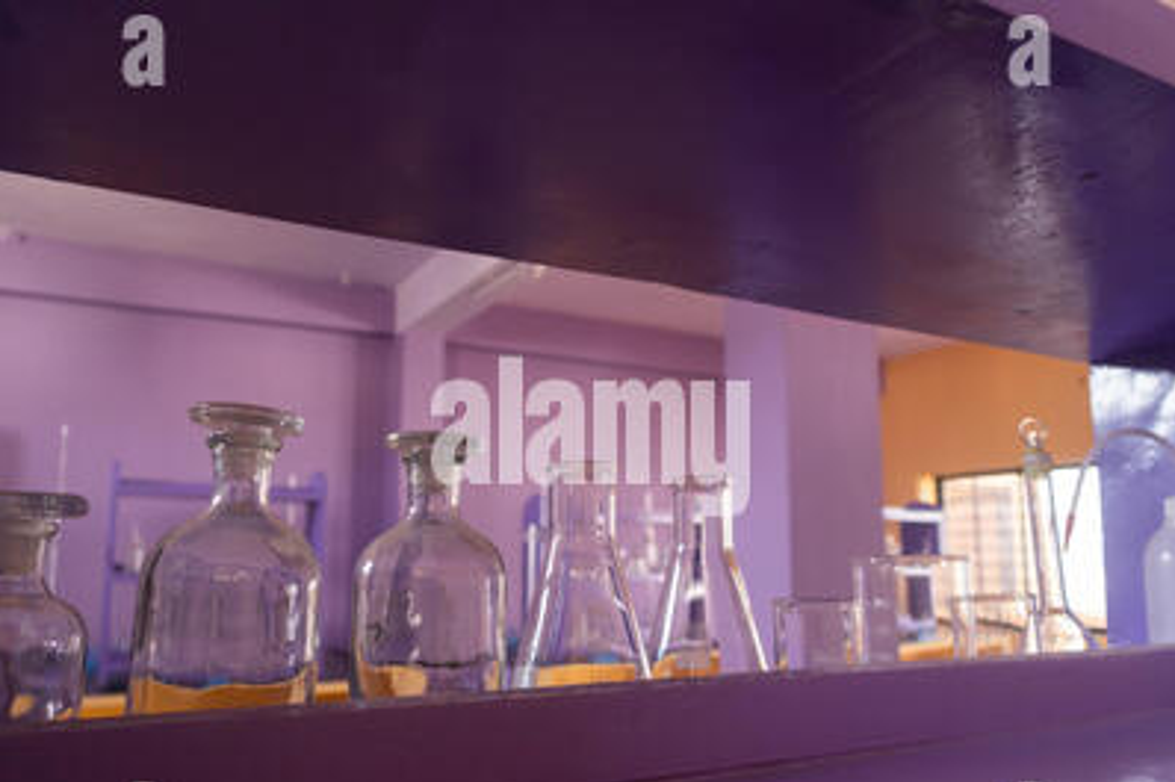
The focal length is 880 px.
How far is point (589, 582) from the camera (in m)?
0.58
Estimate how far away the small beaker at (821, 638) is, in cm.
67.5
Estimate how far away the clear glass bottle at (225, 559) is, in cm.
43.6
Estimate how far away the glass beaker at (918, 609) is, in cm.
76.2
